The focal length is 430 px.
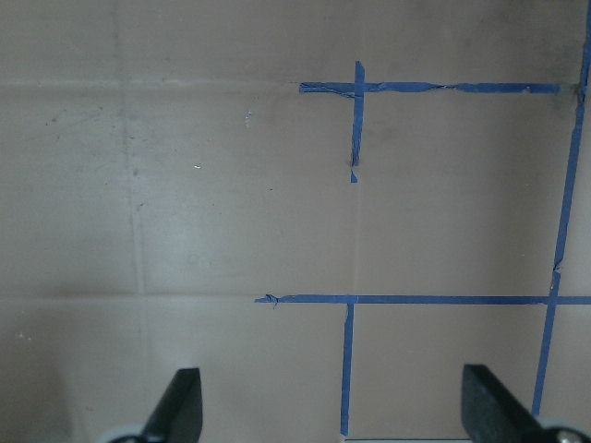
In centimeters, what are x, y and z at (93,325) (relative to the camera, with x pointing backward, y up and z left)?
(-51.6, -12.5, 24.5)

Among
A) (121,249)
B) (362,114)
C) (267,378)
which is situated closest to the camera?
(362,114)

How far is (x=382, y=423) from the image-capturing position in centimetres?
54.4

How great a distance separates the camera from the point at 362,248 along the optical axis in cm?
49.4

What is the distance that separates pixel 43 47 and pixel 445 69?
1.382ft

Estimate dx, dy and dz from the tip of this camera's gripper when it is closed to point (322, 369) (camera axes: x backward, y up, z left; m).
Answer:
(-0.368, -0.125, -0.019)

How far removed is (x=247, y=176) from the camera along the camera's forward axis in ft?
1.561

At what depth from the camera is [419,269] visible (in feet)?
1.637

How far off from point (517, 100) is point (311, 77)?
0.725ft

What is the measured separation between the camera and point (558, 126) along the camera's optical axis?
18.22 inches

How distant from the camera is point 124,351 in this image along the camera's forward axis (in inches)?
20.60

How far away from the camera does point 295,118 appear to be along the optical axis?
0.462m

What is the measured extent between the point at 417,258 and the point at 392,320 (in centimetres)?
8.1

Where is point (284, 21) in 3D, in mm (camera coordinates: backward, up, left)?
(-441, 205, 13)

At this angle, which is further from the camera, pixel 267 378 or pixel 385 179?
pixel 267 378

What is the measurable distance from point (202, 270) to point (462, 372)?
1.113 ft

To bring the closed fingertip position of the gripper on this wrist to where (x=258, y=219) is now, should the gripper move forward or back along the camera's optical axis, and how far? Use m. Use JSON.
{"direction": "forward", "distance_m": 0.326}

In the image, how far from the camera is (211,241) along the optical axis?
492 millimetres

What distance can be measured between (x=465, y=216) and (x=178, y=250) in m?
0.329

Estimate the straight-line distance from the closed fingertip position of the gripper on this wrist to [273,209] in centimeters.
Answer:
33.4

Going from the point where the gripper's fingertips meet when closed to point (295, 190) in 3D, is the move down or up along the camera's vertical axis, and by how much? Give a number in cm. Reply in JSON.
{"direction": "up", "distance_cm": 9.2}

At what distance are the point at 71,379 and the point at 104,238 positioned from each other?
0.630 ft

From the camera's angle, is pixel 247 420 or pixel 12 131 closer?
pixel 12 131

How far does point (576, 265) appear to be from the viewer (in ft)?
1.631

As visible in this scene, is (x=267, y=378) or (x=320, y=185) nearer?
(x=320, y=185)

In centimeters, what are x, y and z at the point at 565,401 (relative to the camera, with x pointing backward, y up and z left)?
(-53.7, -22.7, -33.8)

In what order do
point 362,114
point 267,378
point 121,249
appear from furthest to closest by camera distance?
point 267,378, point 121,249, point 362,114
